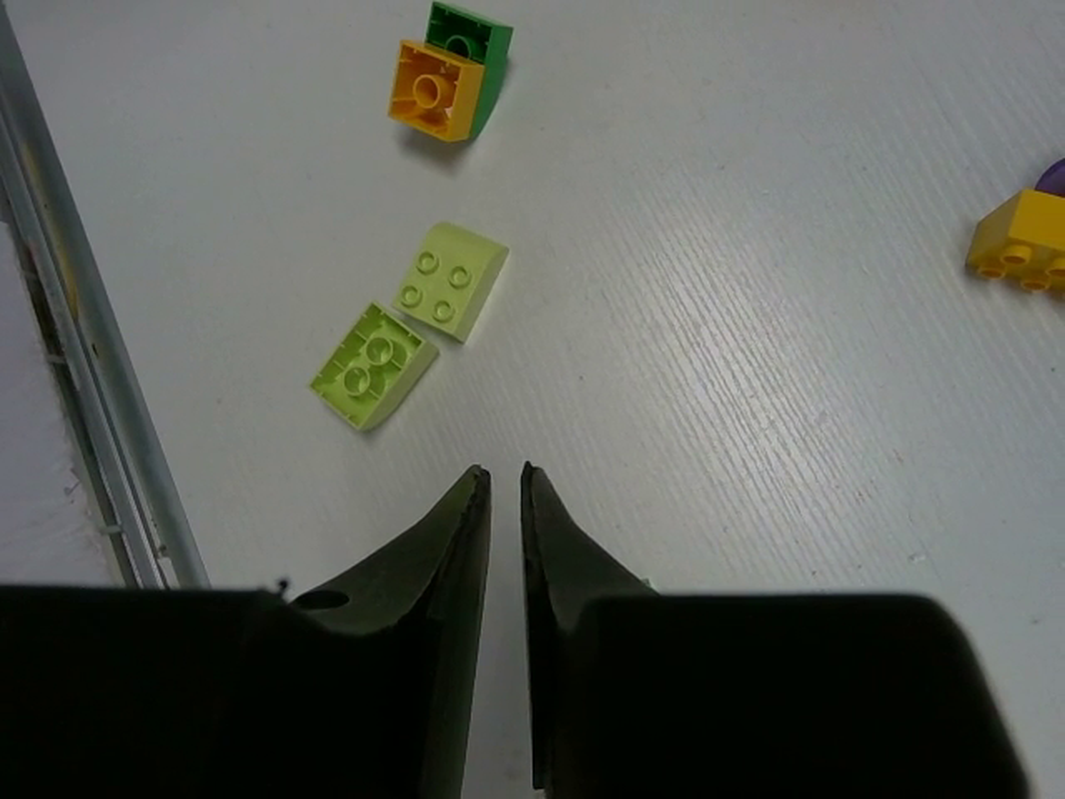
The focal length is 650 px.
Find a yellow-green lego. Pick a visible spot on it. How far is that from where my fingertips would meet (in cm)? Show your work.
Where the fingertips would meet: at (505, 482), depth ≈ 14.9 cm
Yellow-green lego: at (378, 362), depth ≈ 28.8 cm
Ahead = object depth - fingertip depth = 28.8 - 14.9 = 13.9 cm
Right of the fingertips ≈ -6.2 cm
Down from the fingertips ≈ -3.7 cm
Total distance = √(ahead² + right² + down²) = √(13.9² + (-6.2)² + (-3.7)²) = 15.7 cm
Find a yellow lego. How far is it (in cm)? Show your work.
Location: (438, 82)
Opposite edges: (395, 83), (476, 102)
Span in the image = √((476 - 395)² + (102 - 83)²) = 83 px
Real span ≈ 3.6 cm
Depth = focal length × real span / span in the image = 650 × 3.6 / 83 = 28.2 cm
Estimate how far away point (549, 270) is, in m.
0.291
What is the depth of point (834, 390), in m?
0.267
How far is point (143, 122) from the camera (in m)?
0.334
